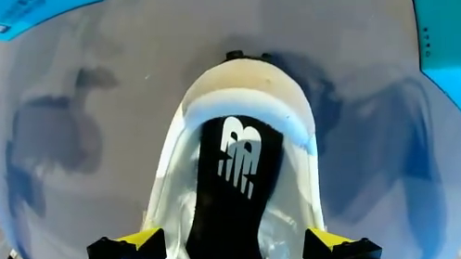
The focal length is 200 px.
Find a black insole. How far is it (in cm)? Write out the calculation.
Pixel: (227, 200)
Edge pixels: (195, 201), (264, 210)
Apparent size = √((264 − 195)² + (210 − 201)²) = 70 px
Physical size ≈ 5.2 cm
Distance from the camera = focal length × physical size ÷ apparent size = 200 × 5.2 ÷ 70 = 14.9 cm
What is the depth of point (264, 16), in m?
0.15
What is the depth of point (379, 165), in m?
0.18
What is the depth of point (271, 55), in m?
0.16
